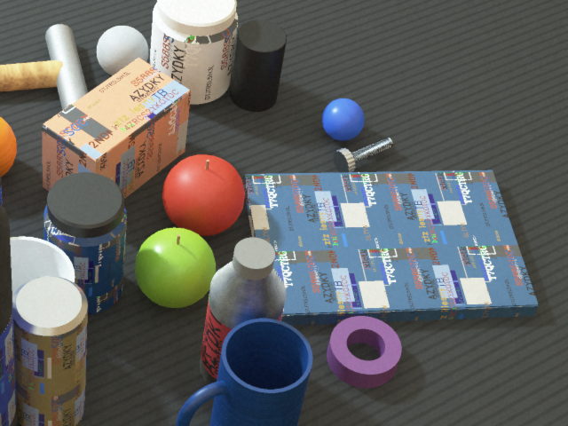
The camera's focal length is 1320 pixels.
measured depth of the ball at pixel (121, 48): 123.4 centimeters
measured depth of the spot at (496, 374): 108.8 centimeters
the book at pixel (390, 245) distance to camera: 114.9 centimeters
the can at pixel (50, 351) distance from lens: 91.1 centimeters
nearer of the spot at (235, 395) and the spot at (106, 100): The spot at (235, 395)
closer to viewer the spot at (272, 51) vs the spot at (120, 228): The spot at (120, 228)
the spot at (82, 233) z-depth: 99.8 centimeters
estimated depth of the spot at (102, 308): 106.9 centimeters
